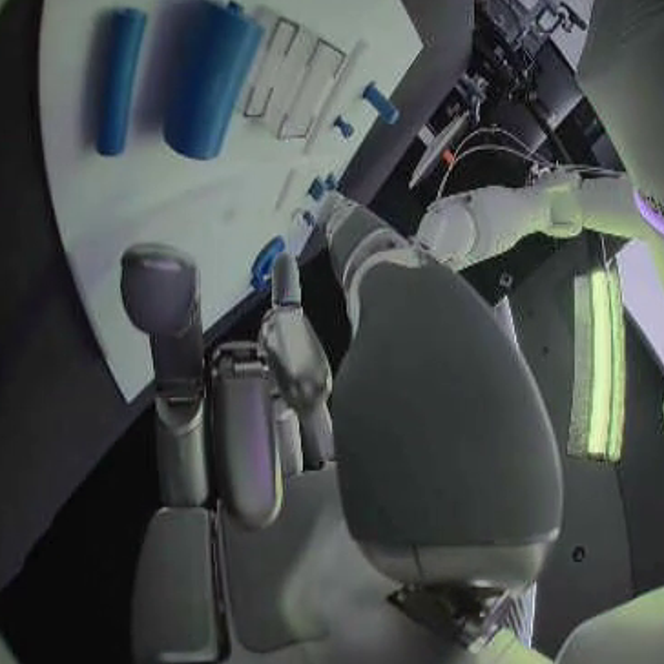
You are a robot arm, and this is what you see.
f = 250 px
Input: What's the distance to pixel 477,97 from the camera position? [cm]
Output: 90.7
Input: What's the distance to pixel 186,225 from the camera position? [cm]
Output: 16.8
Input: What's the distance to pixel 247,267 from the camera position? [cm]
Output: 33.0
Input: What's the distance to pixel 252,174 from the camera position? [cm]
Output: 19.7
